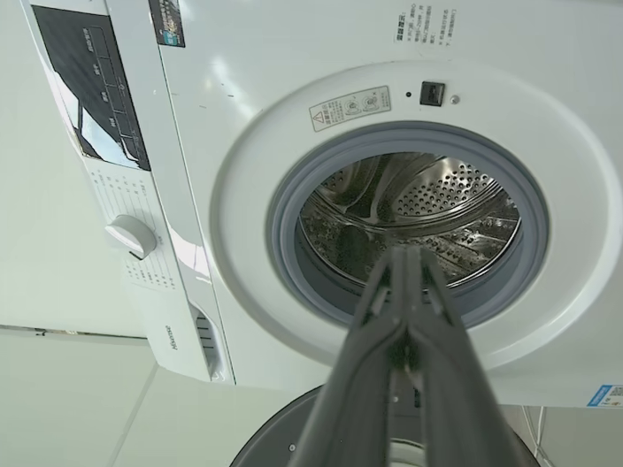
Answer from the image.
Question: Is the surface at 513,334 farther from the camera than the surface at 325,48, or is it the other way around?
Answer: The surface at 513,334.

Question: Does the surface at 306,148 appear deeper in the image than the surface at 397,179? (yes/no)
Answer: No.

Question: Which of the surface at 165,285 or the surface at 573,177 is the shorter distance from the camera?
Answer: The surface at 573,177.

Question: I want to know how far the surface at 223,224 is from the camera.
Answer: Approximately 538mm.

